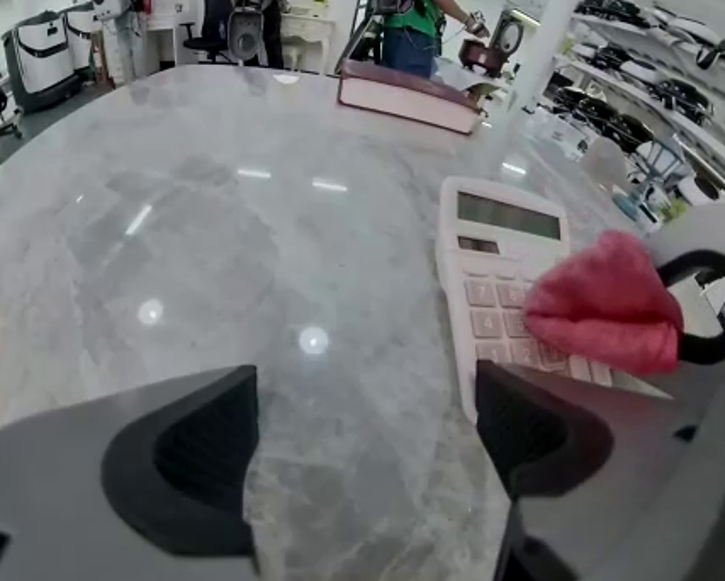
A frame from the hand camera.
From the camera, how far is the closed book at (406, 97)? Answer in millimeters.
301 mm
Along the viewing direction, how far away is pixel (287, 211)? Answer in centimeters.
17.0 cm
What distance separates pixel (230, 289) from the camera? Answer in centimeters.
13.0 cm
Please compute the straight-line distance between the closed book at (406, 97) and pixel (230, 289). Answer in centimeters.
35.2 cm
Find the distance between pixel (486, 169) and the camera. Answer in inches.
11.5 in
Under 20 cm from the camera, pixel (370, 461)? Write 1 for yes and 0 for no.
1
